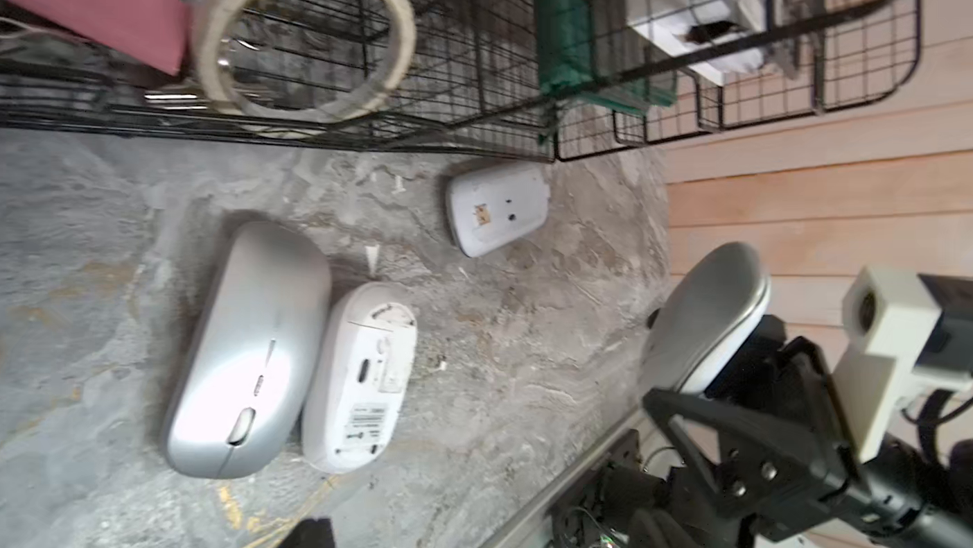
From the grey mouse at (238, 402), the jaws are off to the right as seen in the photo.
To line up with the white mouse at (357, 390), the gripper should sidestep left.
